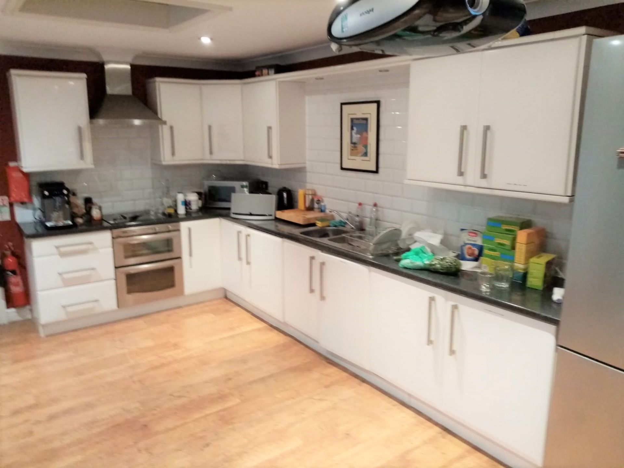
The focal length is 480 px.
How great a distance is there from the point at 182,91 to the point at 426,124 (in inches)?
104

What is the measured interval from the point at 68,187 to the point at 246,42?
2.07m

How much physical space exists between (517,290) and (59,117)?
12.0ft

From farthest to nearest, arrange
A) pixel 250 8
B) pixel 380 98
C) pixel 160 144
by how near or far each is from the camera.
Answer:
pixel 160 144
pixel 380 98
pixel 250 8

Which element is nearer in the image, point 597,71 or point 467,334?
point 597,71

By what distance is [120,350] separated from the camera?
3746 mm

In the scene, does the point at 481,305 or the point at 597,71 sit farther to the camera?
the point at 481,305

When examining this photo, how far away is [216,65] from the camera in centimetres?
499

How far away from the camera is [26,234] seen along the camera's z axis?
3.77 metres

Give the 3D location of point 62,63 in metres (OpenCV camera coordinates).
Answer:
(-2.16, -1.48, 4.18)

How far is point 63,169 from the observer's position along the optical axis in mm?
4027

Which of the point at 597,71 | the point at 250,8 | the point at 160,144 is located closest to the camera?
the point at 597,71

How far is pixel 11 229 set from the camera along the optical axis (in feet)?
13.6

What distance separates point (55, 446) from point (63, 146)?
2408mm

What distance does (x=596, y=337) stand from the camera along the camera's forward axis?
198cm

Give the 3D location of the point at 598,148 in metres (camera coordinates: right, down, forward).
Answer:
(1.13, -0.34, 1.91)

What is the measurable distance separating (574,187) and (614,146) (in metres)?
0.44

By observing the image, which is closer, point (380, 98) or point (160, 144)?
point (380, 98)

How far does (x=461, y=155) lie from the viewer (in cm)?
268

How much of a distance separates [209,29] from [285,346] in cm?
239

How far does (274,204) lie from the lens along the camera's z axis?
437 cm

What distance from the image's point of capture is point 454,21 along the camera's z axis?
1082 mm

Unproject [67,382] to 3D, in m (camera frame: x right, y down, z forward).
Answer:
(-1.66, 1.01, 3.29)
